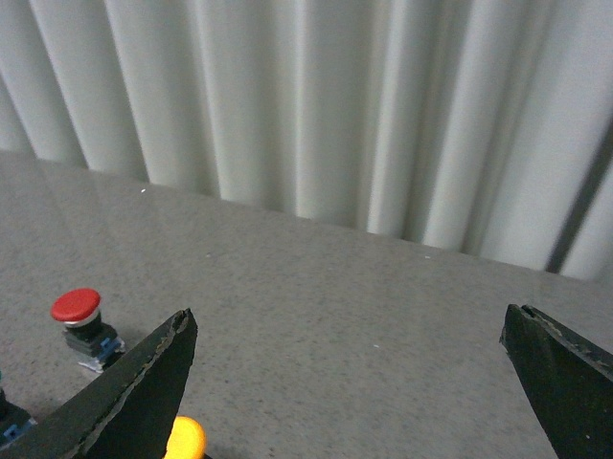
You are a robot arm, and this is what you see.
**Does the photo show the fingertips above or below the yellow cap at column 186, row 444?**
Above.

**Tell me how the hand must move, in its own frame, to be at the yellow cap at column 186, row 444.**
Left by 83 mm, down by 162 mm, forward by 62 mm.

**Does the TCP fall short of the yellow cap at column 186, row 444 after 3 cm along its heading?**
Yes.

